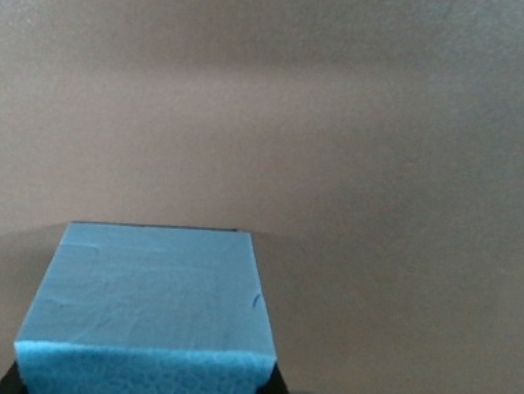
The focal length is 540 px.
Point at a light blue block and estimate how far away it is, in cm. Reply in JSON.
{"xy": [146, 357], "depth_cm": 12.5}
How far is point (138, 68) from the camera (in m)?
0.157
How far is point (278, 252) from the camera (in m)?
0.178
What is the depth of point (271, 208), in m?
0.173
